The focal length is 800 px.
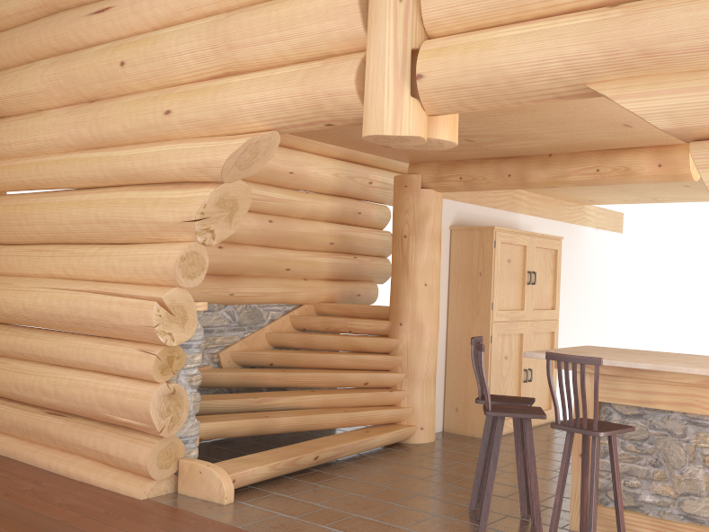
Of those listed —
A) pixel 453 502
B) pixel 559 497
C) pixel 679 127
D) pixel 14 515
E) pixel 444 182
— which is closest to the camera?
pixel 679 127

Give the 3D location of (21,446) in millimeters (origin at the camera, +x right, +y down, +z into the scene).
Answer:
(-3002, 1623, 7192)

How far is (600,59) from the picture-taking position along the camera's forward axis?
3974 mm

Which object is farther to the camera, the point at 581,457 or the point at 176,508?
the point at 176,508

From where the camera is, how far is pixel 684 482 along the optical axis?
525cm

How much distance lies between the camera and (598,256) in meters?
12.9

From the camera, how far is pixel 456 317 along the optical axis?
364 inches

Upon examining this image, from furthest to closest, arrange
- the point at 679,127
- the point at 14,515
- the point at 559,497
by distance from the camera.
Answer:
the point at 14,515
the point at 559,497
the point at 679,127

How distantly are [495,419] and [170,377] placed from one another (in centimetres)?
251

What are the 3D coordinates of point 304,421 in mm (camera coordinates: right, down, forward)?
(-474, 1472, 7506)

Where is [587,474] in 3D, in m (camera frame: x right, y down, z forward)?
(1.56, 1.40, 5.30)

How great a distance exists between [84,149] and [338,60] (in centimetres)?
295

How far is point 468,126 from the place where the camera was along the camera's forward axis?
259 inches

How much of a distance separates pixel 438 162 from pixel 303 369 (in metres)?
2.65

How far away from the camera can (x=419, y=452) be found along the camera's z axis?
8.11 meters

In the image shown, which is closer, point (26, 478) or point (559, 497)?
point (559, 497)

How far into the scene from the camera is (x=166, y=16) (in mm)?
6302

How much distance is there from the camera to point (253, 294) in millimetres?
8568

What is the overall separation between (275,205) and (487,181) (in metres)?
2.33

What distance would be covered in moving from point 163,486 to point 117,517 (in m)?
0.64

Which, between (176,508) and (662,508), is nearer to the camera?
(662,508)

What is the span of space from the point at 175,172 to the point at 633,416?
3.77m

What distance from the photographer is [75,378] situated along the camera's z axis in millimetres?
6742
